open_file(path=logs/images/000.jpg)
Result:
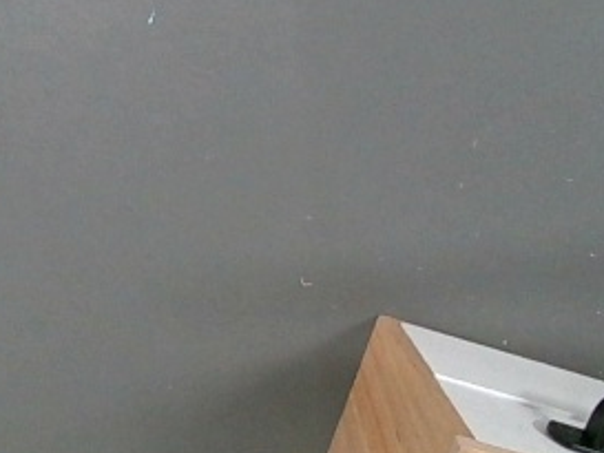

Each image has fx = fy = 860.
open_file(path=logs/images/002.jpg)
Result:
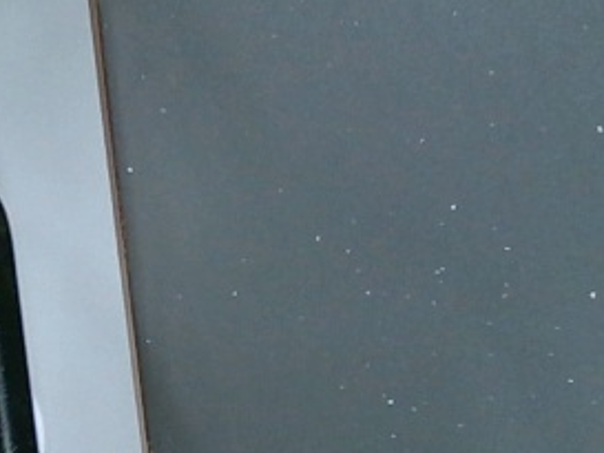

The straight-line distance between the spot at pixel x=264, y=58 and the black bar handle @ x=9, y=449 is 19.6 cm.
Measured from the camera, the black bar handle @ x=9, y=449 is 19.7 cm away.
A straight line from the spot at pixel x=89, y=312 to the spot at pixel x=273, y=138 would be 10.1 cm long.
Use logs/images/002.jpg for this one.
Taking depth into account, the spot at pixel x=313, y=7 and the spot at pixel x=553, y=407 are 18.1 cm apart.
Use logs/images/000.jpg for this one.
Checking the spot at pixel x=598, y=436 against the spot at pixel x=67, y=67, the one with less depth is the spot at pixel x=598, y=436.
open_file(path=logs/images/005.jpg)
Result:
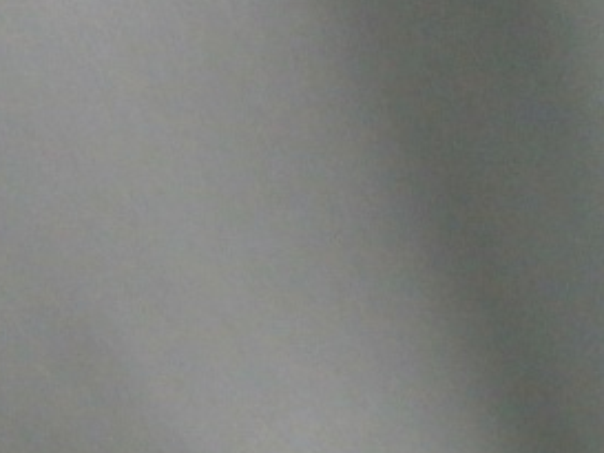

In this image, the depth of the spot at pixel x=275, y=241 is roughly 38.8 cm.
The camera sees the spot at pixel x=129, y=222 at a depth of 36.9 cm.
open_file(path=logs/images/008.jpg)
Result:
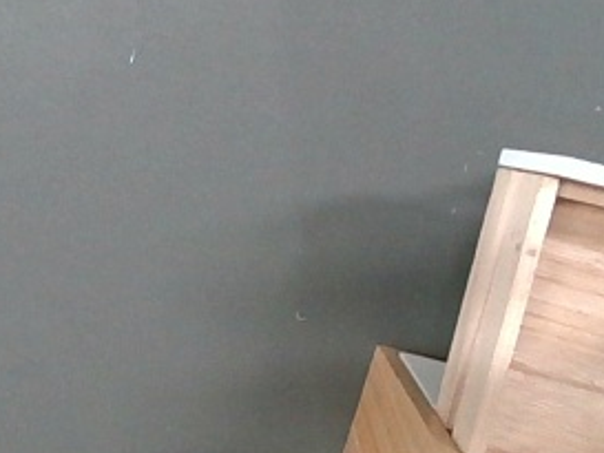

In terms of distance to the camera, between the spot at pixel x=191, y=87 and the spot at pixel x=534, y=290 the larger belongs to the spot at pixel x=191, y=87.
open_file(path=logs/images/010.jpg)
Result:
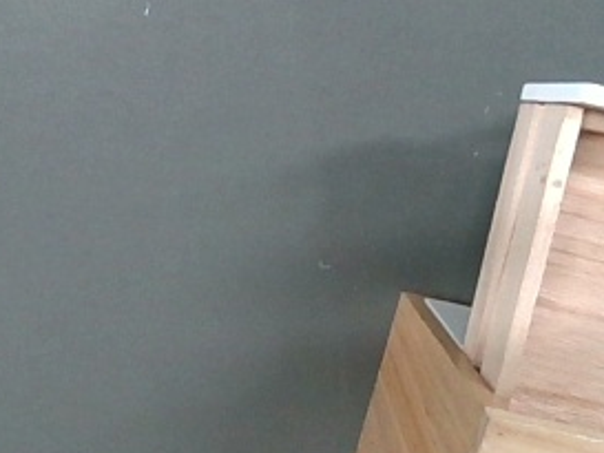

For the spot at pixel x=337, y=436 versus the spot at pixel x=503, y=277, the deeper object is the spot at pixel x=337, y=436.
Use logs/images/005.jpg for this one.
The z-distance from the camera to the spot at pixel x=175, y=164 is 37.1 cm.
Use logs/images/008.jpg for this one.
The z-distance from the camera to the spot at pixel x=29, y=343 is 57.1 cm.
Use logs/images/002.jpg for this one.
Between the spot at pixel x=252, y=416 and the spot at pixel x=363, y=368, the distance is 5.1 cm.
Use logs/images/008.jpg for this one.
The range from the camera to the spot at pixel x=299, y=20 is 55.4 cm.
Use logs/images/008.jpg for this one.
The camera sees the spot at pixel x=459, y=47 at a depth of 56.7 cm.
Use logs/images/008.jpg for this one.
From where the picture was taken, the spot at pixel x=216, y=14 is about 54.8 cm away.
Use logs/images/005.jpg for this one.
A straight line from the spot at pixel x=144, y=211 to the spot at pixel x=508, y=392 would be 20.1 cm long.
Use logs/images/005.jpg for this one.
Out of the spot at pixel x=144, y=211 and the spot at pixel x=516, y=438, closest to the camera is the spot at pixel x=144, y=211.
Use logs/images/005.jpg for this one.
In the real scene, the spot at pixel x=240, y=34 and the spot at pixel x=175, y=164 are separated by 6.3 cm, point to point.
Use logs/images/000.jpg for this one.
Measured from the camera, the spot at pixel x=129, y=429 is 60.1 cm away.
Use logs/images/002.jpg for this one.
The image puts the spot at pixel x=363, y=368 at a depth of 34.8 cm.
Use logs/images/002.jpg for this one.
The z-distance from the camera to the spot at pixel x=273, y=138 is 34.5 cm.
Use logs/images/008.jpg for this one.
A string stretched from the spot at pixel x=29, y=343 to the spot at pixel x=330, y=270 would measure 21.1 cm.
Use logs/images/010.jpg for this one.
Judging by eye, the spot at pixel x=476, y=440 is 39.6 cm from the camera.
